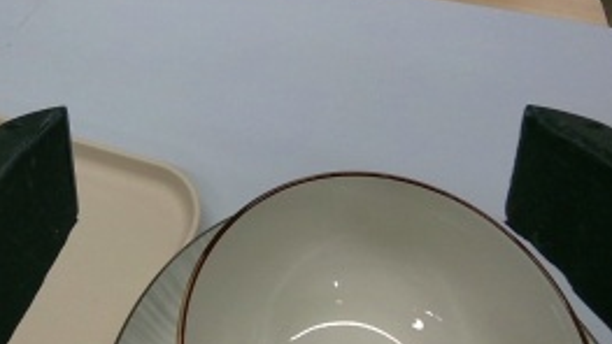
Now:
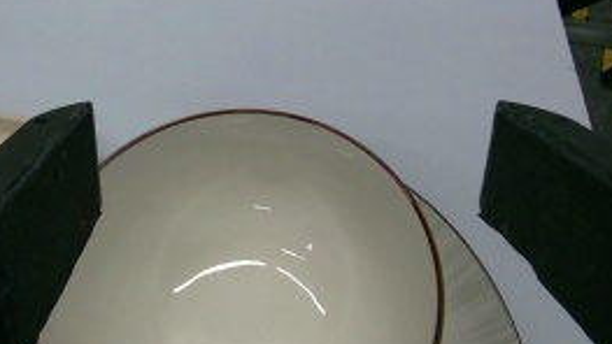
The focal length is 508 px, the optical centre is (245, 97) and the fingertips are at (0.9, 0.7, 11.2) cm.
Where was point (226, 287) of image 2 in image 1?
out of view
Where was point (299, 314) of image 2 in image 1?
out of view
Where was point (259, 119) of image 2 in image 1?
[371, 182]
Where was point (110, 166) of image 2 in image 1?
[232, 226]
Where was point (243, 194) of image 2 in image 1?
[355, 253]
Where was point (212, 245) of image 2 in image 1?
[320, 301]
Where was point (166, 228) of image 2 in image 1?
[279, 282]
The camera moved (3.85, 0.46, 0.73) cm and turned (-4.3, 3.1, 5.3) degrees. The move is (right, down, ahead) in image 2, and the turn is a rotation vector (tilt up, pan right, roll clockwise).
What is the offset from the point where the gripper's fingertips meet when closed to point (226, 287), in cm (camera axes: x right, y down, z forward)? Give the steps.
In image 1: out of view, so can't triangulate
Depth: about 19.9 cm
Right of the camera = (x - centre x) * depth / focal length = (226 - 245) * 19.9 / 508 = -0.7 cm
Down from the camera = (y - centre y) * depth / focal length = (287 - 97) * 19.9 / 508 = 7.4 cm
From the fingertips = (right, down, depth) - fingertips = (-0.7, 7.4, 19.9) - (0.9, 0.7, 11.2) = (-1.6, 6.7, 8.7) cm
Between the fingers? no
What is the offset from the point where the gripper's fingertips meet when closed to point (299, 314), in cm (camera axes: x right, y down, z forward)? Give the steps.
In image 1: out of view, so can't triangulate
Depth: about 19.1 cm
Right of the camera = (x - centre x) * depth / focal length = (299 - 245) * 19.1 / 508 = 2.0 cm
Down from the camera = (y - centre y) * depth / focal length = (314 - 97) * 19.1 / 508 = 8.2 cm
From the fingertips = (right, down, depth) - fingertips = (2.0, 8.2, 19.1) - (0.9, 0.7, 11.2) = (1.1, 7.5, 7.9) cm
Between the fingers? no
